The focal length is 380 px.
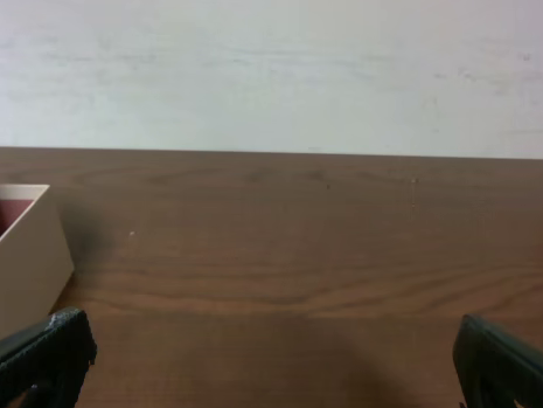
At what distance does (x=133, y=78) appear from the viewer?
0.554 m

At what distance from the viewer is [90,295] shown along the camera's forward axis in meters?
0.335

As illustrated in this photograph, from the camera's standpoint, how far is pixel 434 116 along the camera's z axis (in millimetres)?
590

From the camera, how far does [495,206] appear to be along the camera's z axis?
49.7 centimetres

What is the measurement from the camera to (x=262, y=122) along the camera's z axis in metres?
0.593

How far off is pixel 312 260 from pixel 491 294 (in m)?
0.170

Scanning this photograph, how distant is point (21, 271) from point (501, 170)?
0.643 metres

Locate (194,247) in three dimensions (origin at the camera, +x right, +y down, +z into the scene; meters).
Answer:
(-0.082, 0.046, 0.401)

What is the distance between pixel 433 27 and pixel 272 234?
370 mm

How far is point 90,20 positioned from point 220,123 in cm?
22.4

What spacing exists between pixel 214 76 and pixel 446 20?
0.333 meters

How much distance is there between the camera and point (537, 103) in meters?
0.582

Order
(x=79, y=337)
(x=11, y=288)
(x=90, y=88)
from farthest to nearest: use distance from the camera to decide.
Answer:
(x=90, y=88) → (x=11, y=288) → (x=79, y=337)

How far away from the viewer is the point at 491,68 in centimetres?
55.4

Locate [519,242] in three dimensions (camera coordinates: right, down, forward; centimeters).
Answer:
(28.0, 4.4, 42.8)

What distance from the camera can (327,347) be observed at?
297 millimetres

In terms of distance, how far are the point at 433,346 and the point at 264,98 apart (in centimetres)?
40.9

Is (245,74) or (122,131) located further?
(122,131)

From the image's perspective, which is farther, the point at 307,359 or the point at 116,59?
the point at 116,59

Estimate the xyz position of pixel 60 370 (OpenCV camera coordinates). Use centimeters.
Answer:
(-4.7, 3.7, 8.3)

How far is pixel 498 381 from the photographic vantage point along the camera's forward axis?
79mm

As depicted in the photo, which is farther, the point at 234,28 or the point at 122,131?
the point at 122,131

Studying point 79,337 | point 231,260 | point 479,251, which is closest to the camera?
point 79,337
